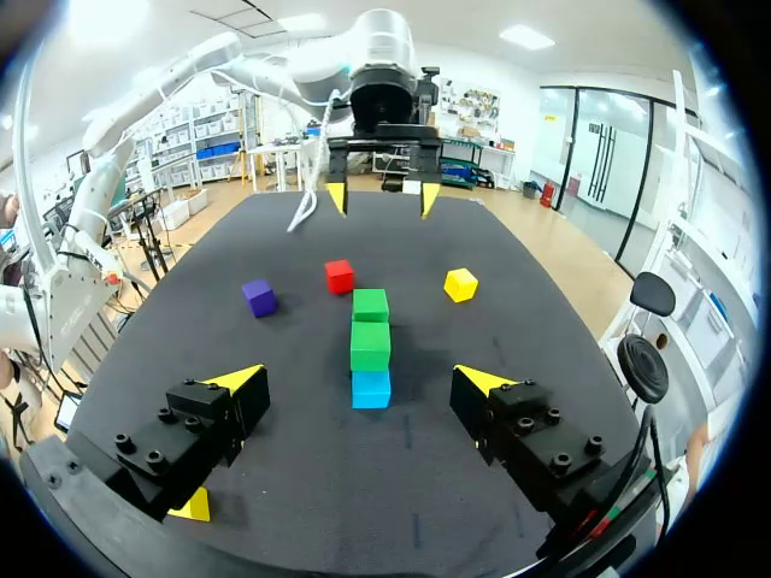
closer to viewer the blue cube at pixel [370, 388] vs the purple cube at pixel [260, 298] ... the blue cube
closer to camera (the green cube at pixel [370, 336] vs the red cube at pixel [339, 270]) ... the green cube
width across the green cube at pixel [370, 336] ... 2.9 cm
